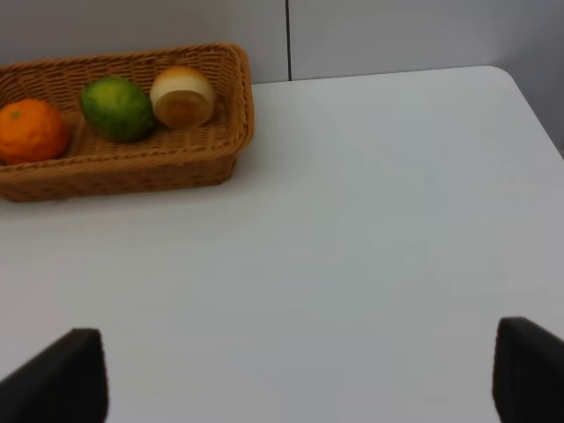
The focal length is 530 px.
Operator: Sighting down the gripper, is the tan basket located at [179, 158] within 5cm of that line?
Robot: no
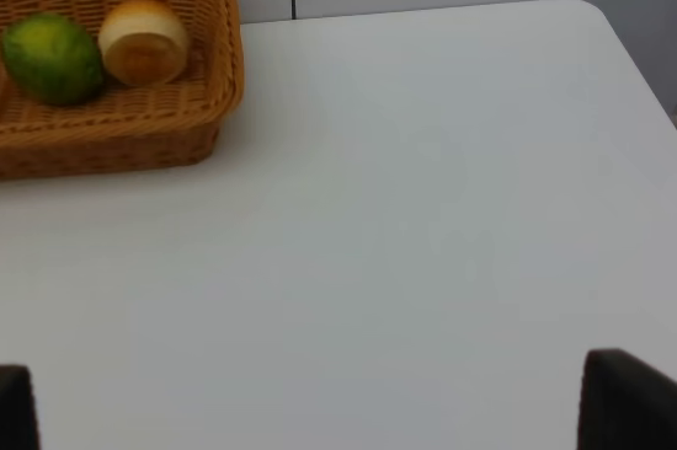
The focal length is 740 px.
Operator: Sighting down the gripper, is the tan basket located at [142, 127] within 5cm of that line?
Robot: no
